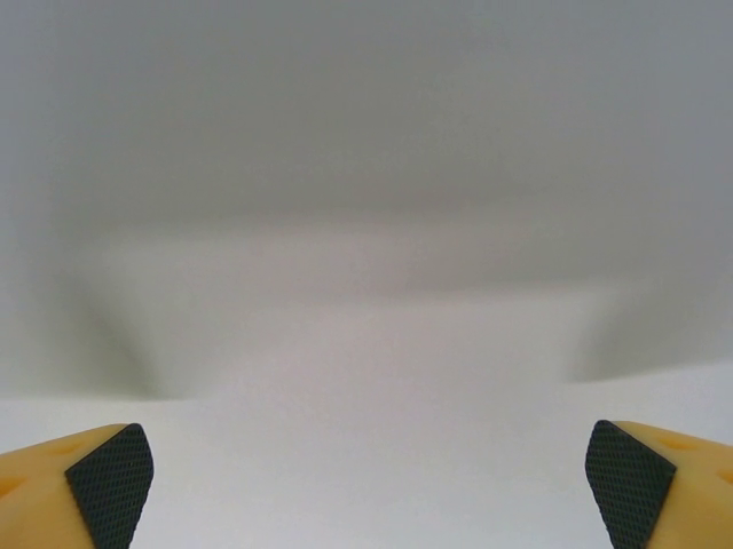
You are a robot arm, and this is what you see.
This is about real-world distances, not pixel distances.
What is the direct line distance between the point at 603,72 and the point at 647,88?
0.9 cm.
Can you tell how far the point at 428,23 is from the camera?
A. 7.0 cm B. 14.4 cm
A
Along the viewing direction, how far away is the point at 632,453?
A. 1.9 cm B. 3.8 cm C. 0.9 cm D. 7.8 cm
D
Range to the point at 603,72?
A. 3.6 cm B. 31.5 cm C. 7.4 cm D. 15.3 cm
C
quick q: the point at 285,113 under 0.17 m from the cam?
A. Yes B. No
A
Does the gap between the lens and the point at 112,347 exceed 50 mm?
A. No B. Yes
B
